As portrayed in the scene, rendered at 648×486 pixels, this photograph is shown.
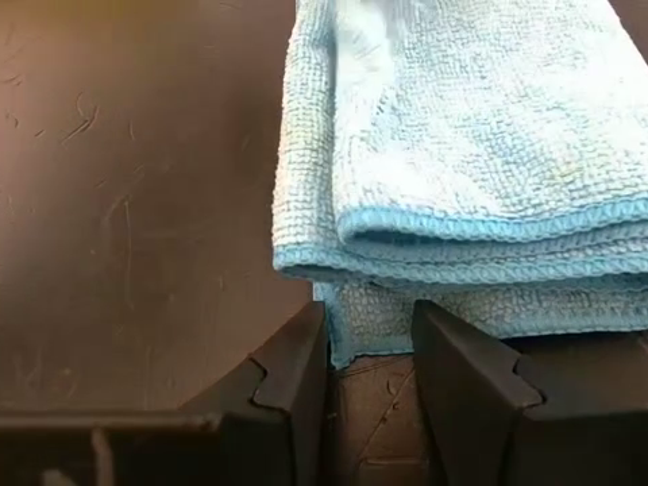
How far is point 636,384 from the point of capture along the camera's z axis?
99 mm

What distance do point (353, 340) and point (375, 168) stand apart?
4.4cm

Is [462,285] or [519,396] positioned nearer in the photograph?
[519,396]

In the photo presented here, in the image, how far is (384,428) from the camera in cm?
10.2

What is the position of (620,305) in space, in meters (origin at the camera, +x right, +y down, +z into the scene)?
(0.070, 0.015, 0.100)

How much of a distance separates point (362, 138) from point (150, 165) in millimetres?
86

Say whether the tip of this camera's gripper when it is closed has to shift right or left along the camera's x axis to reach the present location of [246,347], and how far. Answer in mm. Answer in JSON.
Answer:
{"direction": "left", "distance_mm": 33}

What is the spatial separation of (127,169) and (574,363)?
14.7 cm

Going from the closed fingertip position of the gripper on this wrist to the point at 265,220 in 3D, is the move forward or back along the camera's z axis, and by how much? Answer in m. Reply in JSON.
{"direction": "forward", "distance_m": 0.025}

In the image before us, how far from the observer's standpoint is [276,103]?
0.517 feet

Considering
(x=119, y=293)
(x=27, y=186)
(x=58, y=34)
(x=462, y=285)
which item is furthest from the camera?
(x=58, y=34)

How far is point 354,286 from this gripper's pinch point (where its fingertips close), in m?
0.010

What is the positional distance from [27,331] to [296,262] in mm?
89

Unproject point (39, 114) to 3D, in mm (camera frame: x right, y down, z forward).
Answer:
(-111, -50, 172)

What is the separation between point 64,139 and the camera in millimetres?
163

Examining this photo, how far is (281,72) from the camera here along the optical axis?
165 millimetres

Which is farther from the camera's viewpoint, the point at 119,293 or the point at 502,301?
the point at 119,293

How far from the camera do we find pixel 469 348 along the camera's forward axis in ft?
0.252

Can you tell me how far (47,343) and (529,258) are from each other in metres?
0.129

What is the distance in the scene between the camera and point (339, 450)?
0.101 metres

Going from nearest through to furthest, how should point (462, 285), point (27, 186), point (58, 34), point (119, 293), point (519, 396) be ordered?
point (519, 396) → point (462, 285) → point (119, 293) → point (27, 186) → point (58, 34)

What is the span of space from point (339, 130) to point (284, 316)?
0.051 metres

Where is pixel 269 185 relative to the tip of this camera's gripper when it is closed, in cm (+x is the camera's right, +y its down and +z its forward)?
(-2.9, -3.8, 3.1)

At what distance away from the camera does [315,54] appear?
11.8cm

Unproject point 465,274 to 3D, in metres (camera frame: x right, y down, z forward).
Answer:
(0.030, 0.007, 0.094)

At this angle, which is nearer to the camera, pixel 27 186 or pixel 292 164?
pixel 292 164

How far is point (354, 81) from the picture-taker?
11.1 centimetres
